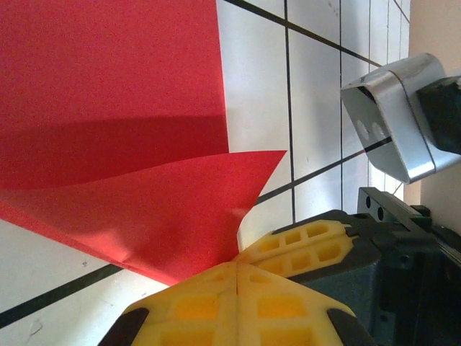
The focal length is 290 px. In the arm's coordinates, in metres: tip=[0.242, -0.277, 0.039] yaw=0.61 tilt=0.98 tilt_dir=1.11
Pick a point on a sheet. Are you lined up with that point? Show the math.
Sheet: pixel (108, 108)
Spot straight below the gripper: (179, 261)
Gap right in the image ≈ -0.026 m
Gap up in the image ≈ 0.055 m
Image right, in the arm's axes = (cos(yaw), sin(yaw)) = (cos(0.61), sin(0.61)) = (0.820, 0.573)
Image up, in the arm's axes = (-sin(yaw), cos(yaw)) = (-0.573, 0.820)
Move = gap right × image right + gap up × image up = -0.026 × (0.820, 0.573) + 0.055 × (-0.573, 0.820) = (-0.053, 0.030) m
Target = tip + move = (0.242, -0.277) + (-0.053, 0.030) = (0.189, -0.247) m
Length of the move = √((-0.053)² + 0.030²) = 0.061 m
Lined up (within 0.02 m)? 0.061 ≥ 0.02, so no
